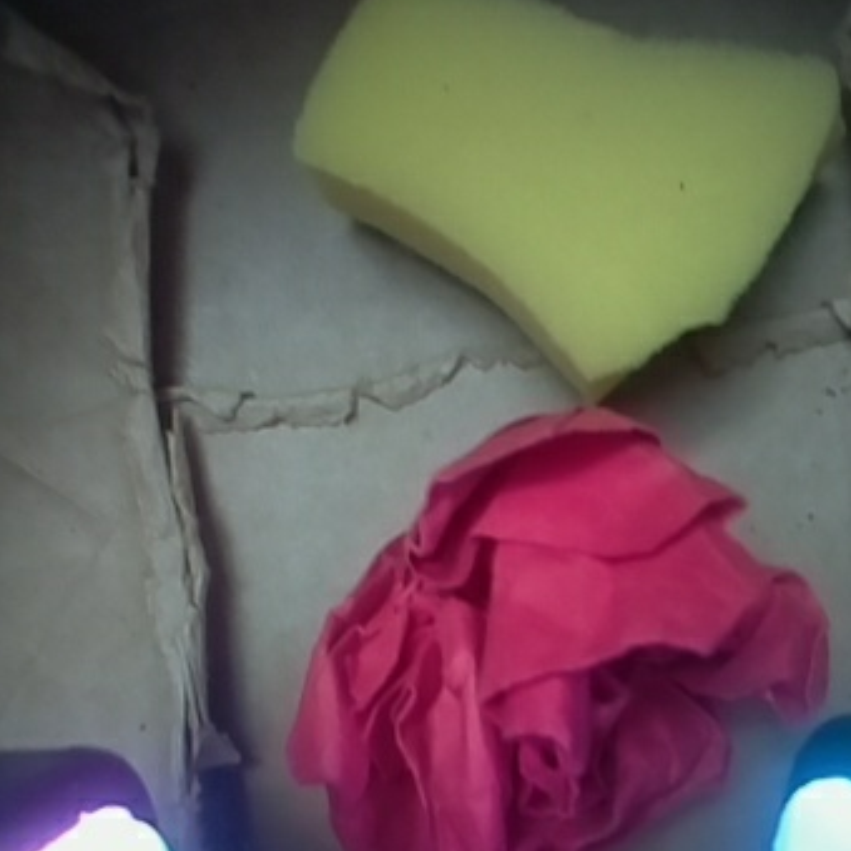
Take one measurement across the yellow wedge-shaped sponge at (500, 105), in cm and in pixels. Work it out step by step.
Actual size ≈ 5.3 cm
Edges: (352, 16), (765, 264)
Size in the image = sqrt((765 - 352)^2 + (264 - 16)^2) = 482 px
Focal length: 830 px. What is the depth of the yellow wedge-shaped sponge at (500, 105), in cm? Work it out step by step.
Depth = focal length * actual size / size in the image = 830 * 5.3 / 482 = 9.1 cm
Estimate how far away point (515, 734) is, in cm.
7.6
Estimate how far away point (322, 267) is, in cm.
11.9
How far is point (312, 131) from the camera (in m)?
0.092
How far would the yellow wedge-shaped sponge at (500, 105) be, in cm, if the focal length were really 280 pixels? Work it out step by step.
Depth = focal length * actual size / size in the image = 280 * 5.3 / 482 = 3.1 cm
